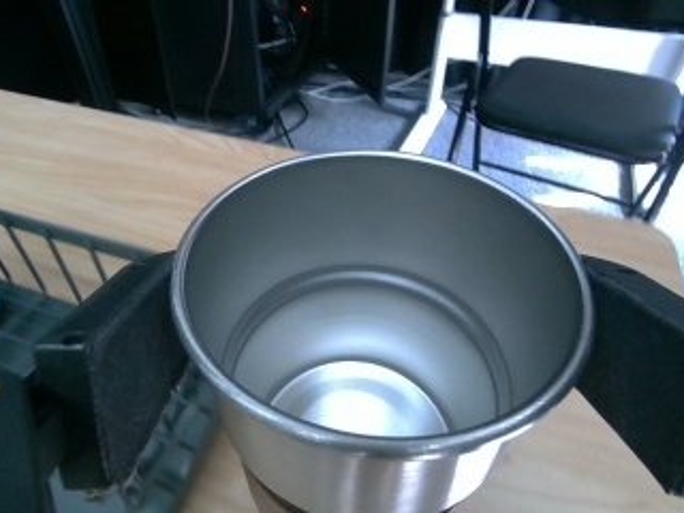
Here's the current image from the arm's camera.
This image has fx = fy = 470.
- Estimate the camera's range to pixel (554, 471). Report lengths in centimetres. A rough figure will do.
- Maybe 24 cm.
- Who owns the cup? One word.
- Unknown
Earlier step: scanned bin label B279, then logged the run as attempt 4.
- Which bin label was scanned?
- The scanned bin label was B279.
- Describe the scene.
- A shiny metal cup, empty inside, is between two dark gripper jaws above a light wood-look table. A dark green slatted basket or rack is on the left. Behind the table are a black folding chair, dark equipment and loose cables on a grey floor.
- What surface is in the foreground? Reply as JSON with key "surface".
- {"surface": "light wood-look table"}
